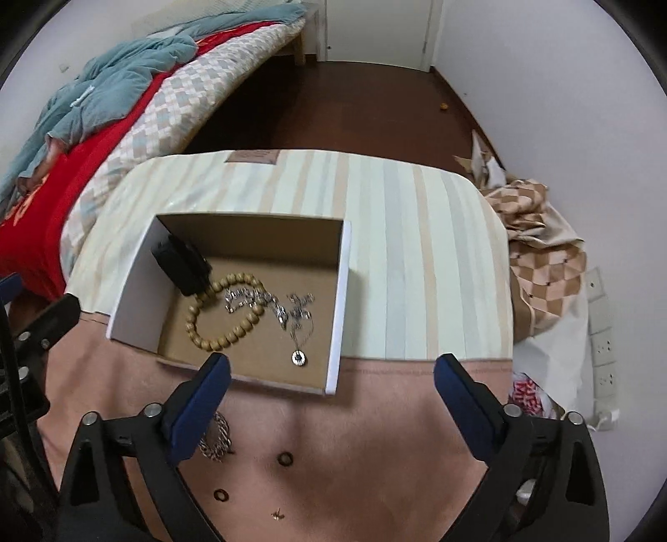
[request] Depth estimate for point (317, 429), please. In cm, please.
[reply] 19cm
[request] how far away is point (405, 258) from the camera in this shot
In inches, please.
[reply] 10in
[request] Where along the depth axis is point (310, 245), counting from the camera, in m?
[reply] 0.22m
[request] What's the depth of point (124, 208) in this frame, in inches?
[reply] 11in
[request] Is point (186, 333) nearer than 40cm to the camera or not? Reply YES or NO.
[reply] YES
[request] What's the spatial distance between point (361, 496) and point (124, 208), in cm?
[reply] 46cm
